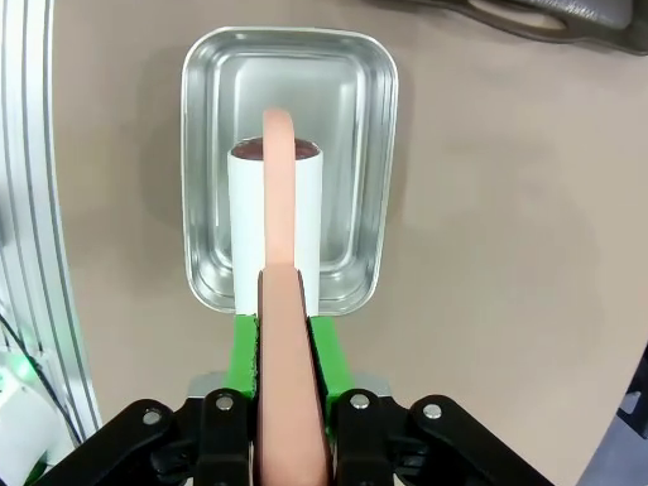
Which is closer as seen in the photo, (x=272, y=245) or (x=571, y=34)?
(x=272, y=245)

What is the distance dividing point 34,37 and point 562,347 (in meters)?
0.647

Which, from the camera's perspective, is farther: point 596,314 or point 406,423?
point 596,314

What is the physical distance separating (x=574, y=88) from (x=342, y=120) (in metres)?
0.196

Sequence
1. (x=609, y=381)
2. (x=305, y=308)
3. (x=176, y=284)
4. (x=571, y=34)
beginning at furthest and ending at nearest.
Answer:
(x=609, y=381)
(x=176, y=284)
(x=571, y=34)
(x=305, y=308)

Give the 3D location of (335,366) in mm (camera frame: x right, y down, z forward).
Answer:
(4, 36, 130)

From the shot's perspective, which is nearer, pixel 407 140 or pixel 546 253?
pixel 407 140

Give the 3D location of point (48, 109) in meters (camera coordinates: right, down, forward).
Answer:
(-0.302, -0.148, 0.427)

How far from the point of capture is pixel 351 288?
0.312 metres

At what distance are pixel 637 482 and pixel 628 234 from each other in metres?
2.474

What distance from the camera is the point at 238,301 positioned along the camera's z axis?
219 millimetres

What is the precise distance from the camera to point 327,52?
0.297 m

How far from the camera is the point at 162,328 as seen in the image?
1.212 ft

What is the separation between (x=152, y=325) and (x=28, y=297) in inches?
10.75

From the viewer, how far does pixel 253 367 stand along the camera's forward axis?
12.9cm

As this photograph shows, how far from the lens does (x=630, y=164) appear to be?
0.349m

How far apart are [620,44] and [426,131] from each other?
0.185 m

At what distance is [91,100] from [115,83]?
23 mm

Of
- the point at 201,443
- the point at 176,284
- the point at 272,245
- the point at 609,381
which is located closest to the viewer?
the point at 201,443

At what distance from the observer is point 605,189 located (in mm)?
356

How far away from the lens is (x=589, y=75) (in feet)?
1.046

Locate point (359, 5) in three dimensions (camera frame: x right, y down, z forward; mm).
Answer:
(27, -166, 292)

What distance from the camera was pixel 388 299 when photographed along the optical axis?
374 millimetres
